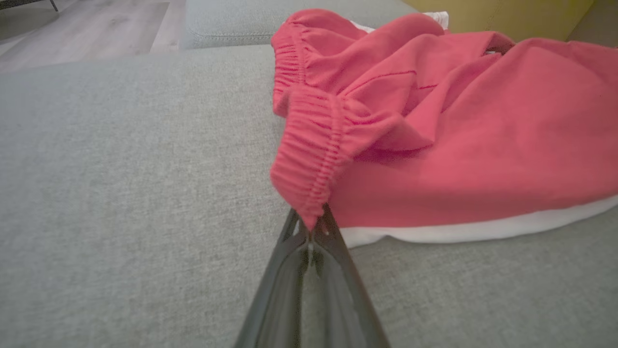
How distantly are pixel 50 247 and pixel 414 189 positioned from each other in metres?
0.161

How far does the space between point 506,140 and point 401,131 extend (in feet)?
0.240

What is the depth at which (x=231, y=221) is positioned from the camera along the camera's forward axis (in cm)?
10.8

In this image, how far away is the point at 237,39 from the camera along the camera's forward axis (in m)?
0.396

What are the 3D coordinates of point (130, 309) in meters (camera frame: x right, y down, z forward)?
(-0.065, 0.046, 0.084)

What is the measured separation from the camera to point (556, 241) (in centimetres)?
10.9

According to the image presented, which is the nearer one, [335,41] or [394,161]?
[394,161]

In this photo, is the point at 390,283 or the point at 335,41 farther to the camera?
the point at 335,41

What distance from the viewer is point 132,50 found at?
1074mm

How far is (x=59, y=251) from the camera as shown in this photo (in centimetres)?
9.5

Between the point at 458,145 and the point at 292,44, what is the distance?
114 mm

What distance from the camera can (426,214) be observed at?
0.363 feet

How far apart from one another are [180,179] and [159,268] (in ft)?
0.154

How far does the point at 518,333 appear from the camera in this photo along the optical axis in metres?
0.086

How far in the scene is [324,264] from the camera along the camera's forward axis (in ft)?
0.240

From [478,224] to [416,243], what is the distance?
1.38 inches

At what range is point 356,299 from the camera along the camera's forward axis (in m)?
0.061

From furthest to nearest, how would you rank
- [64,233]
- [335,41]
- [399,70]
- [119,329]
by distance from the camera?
[335,41], [399,70], [64,233], [119,329]

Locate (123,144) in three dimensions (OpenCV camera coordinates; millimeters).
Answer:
(-110, -24, 137)

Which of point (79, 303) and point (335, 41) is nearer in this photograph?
point (79, 303)

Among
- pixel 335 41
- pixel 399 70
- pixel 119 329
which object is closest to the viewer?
pixel 119 329

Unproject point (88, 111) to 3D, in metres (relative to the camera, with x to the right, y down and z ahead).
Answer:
(-0.155, -0.052, 0.159)

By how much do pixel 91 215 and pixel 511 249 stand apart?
0.644 feet
